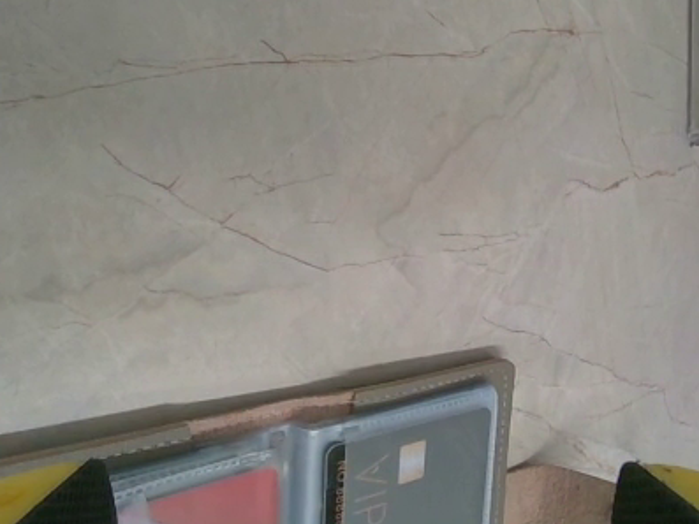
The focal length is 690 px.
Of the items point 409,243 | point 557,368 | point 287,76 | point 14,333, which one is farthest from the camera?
point 557,368

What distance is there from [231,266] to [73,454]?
0.051 m

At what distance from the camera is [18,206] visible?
0.433 feet

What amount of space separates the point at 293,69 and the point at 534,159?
0.084 meters

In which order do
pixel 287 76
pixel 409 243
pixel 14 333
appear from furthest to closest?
1. pixel 409 243
2. pixel 287 76
3. pixel 14 333

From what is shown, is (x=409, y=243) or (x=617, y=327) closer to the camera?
(x=409, y=243)

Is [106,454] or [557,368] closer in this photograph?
[106,454]

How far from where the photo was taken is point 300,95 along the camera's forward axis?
6.29 inches

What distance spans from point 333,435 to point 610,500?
0.325ft

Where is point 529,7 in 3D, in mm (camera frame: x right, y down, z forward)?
(51, -72, 193)

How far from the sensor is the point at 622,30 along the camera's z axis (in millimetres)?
216

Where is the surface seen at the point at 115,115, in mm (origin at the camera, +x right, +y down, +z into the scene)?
(-47, -30, 138)

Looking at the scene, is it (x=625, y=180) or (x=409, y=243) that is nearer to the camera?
(x=409, y=243)

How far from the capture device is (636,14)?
8.60 inches

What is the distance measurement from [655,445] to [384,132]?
178 mm

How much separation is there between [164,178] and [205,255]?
0.020 metres

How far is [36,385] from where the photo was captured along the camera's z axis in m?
0.140

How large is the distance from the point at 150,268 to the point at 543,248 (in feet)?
0.399

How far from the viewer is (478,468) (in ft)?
0.651

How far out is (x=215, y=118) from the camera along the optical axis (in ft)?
0.491

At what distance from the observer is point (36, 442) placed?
0.465 feet

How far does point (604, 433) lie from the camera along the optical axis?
0.248 metres

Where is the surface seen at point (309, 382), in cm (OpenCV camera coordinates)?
(-1.0, 3.0, 17.5)
